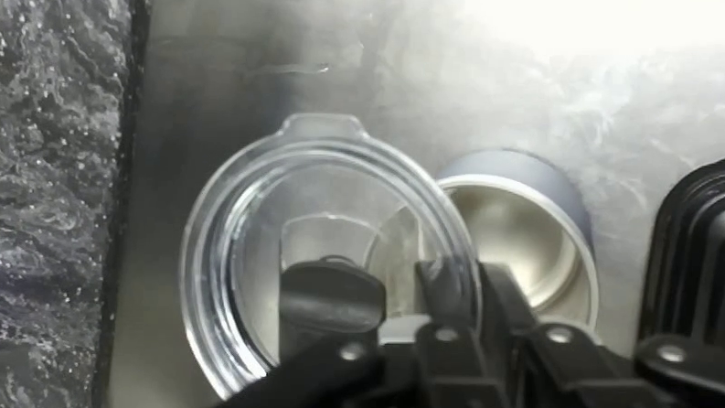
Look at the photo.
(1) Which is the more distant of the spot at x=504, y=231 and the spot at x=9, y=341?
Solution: The spot at x=504, y=231.
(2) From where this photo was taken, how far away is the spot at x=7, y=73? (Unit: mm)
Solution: 255 millimetres.
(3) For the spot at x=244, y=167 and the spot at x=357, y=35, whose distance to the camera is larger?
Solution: The spot at x=357, y=35.
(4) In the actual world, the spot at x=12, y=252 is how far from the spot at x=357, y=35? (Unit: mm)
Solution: 193 millimetres.
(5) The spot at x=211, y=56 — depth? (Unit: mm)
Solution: 294 millimetres.
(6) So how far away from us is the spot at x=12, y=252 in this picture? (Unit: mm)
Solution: 272 millimetres.
